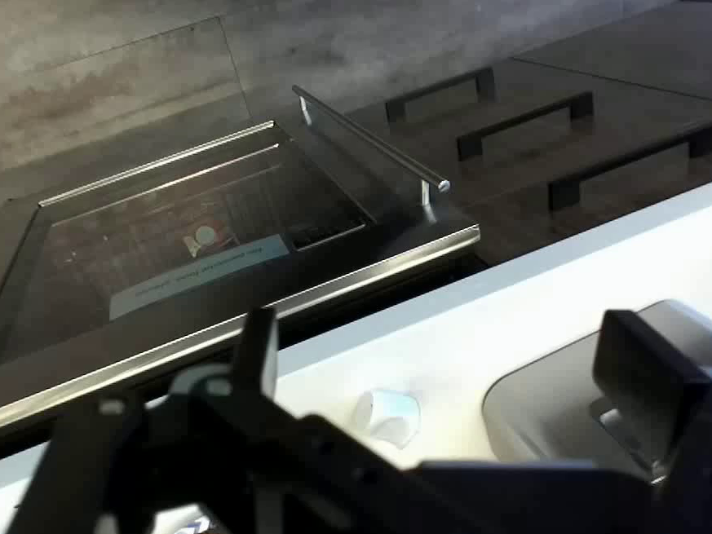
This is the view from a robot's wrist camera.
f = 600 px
the spot at pixel column 351, row 108 z distance from camera (mm):
1320
d(the bin at pixel column 551, row 401, the spot at pixel column 316, row 81) (mm):
928
the fridge door handle at pixel column 371, row 140-to-spot at pixel column 316, row 81 depth gap (mm):
518
farther from viewpoint the spot at pixel column 690, row 26 vs the bin at pixel column 551, row 401:
spot at pixel column 690, row 26
depth to the spot at pixel column 321, row 274 (mm):
569
